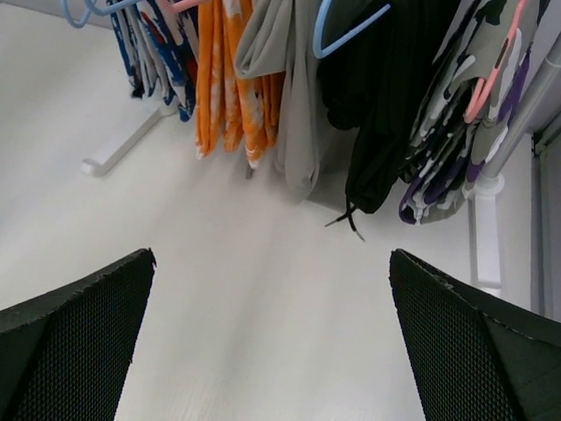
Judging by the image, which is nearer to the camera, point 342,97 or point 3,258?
point 342,97

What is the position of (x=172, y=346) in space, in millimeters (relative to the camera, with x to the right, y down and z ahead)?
(-136, 171, 496)

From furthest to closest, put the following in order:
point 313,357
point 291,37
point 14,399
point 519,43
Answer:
point 313,357
point 291,37
point 519,43
point 14,399

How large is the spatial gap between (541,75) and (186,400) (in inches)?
21.05

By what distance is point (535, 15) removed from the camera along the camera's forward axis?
0.31 meters

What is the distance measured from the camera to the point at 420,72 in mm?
333

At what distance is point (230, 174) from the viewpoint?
62.3 cm

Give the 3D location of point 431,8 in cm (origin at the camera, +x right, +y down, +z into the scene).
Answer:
(12.4, -16.6, 31.7)

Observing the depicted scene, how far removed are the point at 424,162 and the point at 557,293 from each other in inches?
12.47

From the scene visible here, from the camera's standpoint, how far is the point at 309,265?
553mm

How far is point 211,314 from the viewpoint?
1.695ft

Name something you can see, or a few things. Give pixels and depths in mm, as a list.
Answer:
- garments (299, 67): 347 mm

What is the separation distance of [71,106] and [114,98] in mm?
75

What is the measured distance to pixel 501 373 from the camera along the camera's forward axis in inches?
3.06

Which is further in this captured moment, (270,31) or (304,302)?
(304,302)

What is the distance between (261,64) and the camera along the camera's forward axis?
0.33 meters

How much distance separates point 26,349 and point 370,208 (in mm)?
420

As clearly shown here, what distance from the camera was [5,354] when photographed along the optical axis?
0.226 feet
